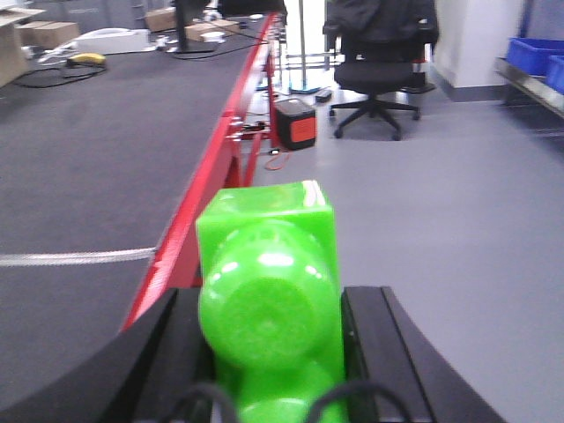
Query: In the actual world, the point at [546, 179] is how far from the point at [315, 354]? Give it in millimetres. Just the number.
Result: 2587
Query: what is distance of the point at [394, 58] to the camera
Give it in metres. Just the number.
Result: 3.00
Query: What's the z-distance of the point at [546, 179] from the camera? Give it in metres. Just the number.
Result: 2.28
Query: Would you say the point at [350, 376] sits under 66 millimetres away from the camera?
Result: no
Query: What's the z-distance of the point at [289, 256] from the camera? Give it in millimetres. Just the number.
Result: 94
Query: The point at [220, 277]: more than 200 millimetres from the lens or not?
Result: no
